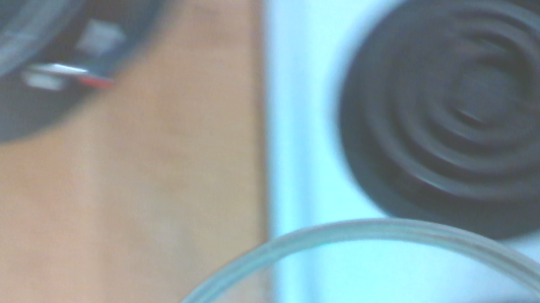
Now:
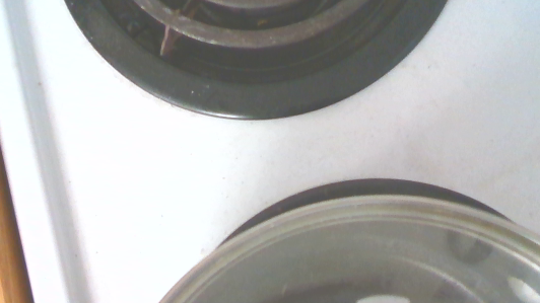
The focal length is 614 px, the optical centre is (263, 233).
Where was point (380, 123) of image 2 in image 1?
out of view
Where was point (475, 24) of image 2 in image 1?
out of view
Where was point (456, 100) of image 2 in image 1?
out of view
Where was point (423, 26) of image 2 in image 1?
out of view
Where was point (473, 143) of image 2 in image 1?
out of view
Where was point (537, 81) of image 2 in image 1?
out of view
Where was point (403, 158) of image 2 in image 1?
out of view
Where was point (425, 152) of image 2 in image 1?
out of view
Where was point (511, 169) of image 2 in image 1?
out of view
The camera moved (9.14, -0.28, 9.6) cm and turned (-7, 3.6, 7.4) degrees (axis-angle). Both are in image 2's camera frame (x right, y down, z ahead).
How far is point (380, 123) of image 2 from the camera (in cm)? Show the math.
In image 1: out of view, so can't triangulate
Depth by eye: about 26.6 cm
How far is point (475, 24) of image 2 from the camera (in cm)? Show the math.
In image 1: out of view, so can't triangulate
Depth by eye: about 26.6 cm
